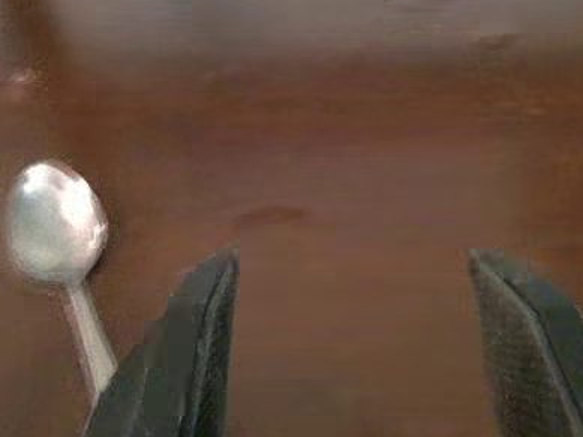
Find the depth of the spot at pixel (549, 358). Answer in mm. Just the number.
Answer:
78
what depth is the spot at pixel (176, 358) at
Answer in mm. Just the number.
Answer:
78
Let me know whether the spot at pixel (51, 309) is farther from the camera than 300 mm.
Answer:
no
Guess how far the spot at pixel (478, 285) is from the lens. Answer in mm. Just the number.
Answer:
103
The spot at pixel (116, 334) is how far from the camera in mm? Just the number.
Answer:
245
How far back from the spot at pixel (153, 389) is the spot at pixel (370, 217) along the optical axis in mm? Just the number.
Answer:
223
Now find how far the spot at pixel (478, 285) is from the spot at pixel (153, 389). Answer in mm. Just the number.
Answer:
57
